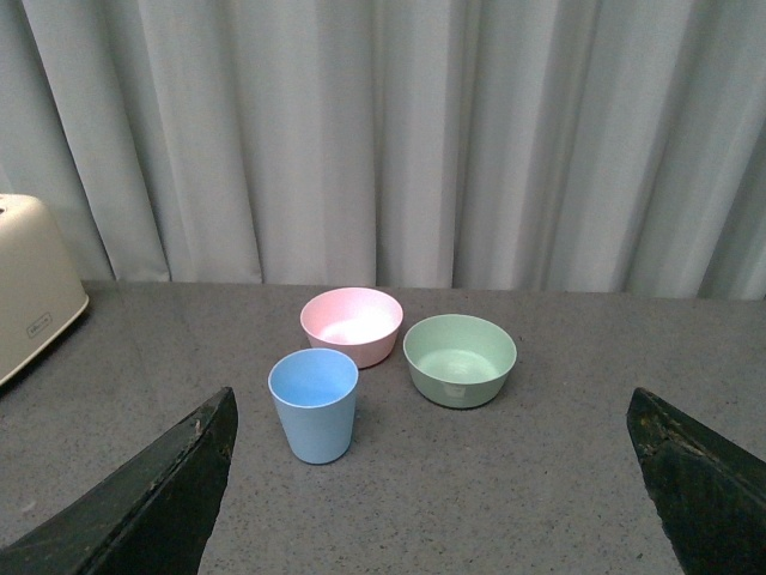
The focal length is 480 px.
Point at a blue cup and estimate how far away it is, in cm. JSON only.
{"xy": [312, 382], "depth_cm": 45.2}
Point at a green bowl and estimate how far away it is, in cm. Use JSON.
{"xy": [461, 356], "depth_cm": 55.3}
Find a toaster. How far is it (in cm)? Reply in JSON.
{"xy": [43, 298], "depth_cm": 55.5}
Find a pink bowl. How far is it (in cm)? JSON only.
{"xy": [354, 322], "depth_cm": 61.0}
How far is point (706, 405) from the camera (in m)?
0.498
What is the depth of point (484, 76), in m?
0.594
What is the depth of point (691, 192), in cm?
64.5
